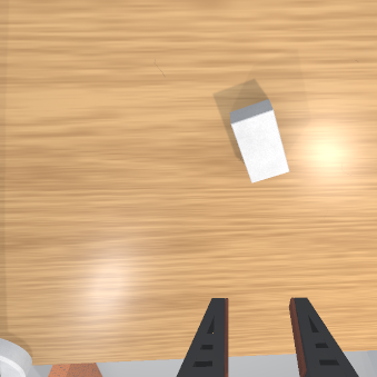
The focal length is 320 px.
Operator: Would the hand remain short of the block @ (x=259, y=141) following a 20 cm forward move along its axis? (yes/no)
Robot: No
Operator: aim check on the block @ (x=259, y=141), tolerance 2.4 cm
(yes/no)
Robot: Yes
